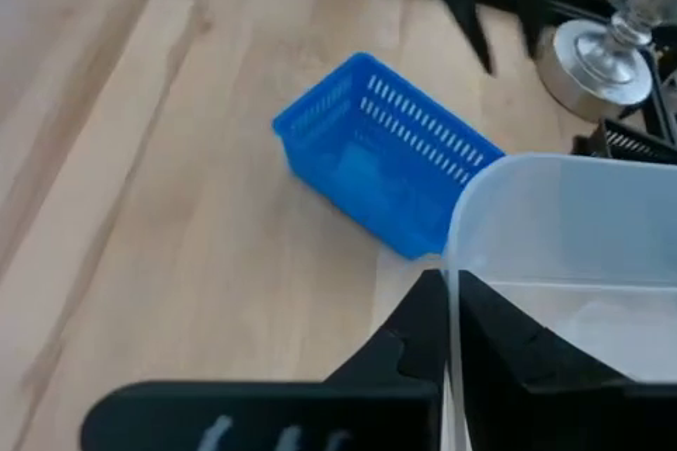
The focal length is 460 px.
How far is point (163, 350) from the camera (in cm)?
28.2
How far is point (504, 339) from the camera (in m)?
0.069
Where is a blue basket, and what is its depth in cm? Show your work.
Pixel: (385, 152)
Opposite edges: (340, 209), (425, 95)
Size in the image = √((425 - 340)² + (209 - 95)²) = 142 px
Actual size ≈ 11.6 cm
Depth = focal length · actual size / size in the image = 460 · 11.6 / 142 = 37.6 cm
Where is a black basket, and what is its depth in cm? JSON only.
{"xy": [615, 142], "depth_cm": 40.9}
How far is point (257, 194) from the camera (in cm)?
34.8
